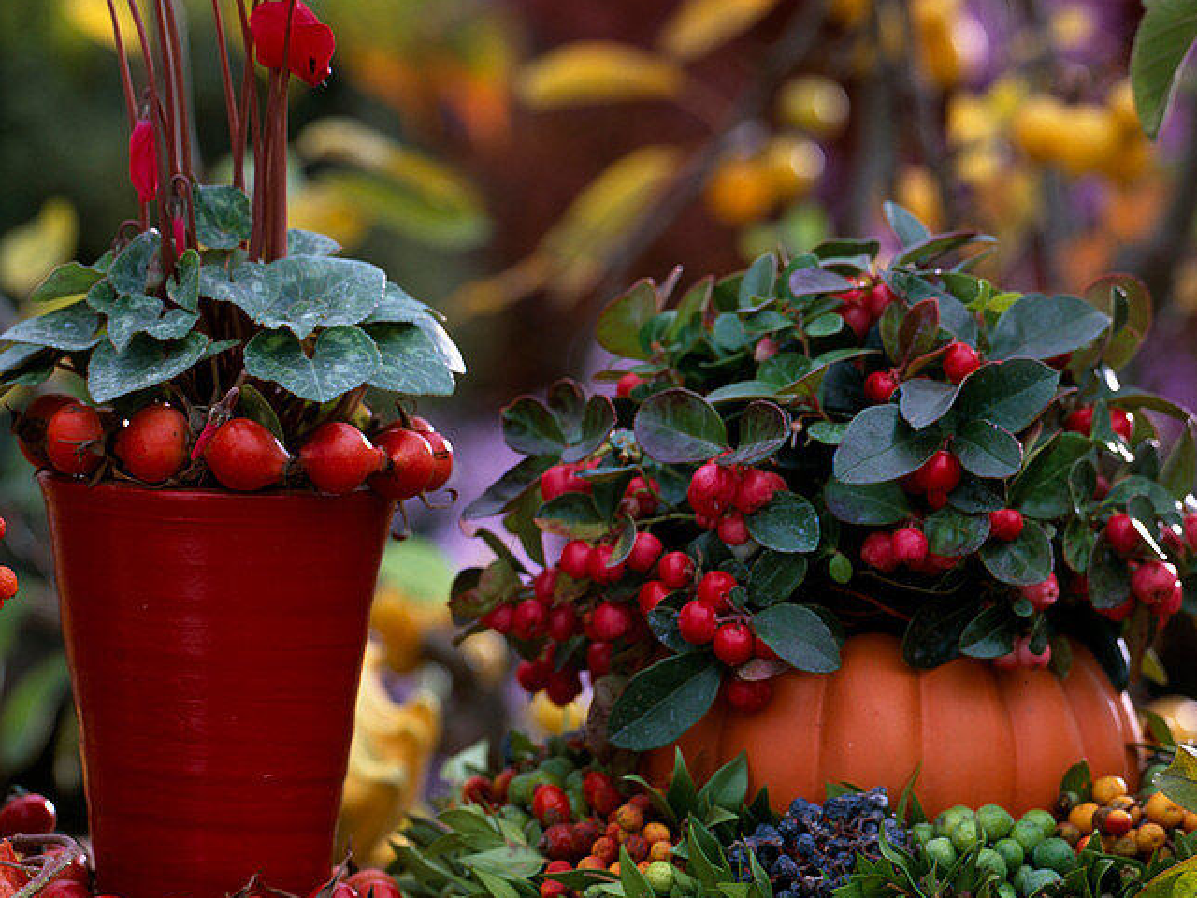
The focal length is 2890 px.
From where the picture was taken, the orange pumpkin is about 98.0 centimeters away.
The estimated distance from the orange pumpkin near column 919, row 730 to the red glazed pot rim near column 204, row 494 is 25.6 centimeters.
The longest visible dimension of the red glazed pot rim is 11.9 centimeters.
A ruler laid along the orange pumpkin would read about 16.8 centimeters.
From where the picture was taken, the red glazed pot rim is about 93.7 centimeters away.
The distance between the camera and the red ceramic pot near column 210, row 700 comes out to 95.5 centimeters.
